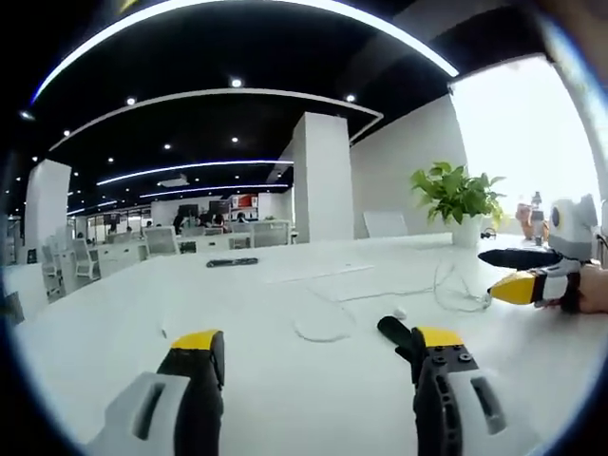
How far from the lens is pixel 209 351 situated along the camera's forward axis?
0.074m

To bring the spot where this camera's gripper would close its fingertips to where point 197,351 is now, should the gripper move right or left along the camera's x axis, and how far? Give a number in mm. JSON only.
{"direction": "left", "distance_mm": 52}

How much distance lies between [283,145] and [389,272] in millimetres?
4367

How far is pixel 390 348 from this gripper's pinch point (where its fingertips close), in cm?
8.1

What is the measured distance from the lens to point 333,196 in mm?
2914

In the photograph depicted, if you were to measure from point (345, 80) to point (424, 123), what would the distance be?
123.7cm

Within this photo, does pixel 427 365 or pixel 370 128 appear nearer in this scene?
pixel 427 365

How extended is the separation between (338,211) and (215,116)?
8.976 ft

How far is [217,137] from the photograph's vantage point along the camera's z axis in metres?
3.388

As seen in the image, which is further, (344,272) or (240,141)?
(240,141)

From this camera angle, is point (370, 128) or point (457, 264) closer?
point (457, 264)

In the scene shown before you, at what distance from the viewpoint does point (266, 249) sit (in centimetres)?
82.6

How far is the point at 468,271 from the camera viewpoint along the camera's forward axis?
1.032ft

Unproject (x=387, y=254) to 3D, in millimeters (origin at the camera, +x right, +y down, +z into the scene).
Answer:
(223, 42, 577)

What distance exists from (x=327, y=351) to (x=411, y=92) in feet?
10.729

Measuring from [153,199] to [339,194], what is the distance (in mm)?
5205

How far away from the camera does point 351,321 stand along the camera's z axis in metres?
0.199

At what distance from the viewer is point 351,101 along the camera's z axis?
2.494 m

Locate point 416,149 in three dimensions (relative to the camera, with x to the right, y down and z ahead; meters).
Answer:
(1.470, -1.289, 2.368)

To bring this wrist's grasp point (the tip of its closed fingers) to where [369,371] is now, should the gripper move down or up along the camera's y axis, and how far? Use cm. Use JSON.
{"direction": "down", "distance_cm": 4.4}

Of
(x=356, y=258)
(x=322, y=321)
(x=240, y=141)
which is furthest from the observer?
(x=240, y=141)

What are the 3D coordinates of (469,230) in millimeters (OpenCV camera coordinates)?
(596, -38, 592)

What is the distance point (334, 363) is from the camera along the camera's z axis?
13.2 centimetres

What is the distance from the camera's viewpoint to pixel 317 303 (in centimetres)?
25.6

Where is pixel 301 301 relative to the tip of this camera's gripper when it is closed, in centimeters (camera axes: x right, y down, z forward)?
(-1.3, 3.3, 14.0)

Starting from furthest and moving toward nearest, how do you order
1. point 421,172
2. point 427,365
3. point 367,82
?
point 367,82
point 421,172
point 427,365

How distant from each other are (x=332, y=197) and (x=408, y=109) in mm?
1877
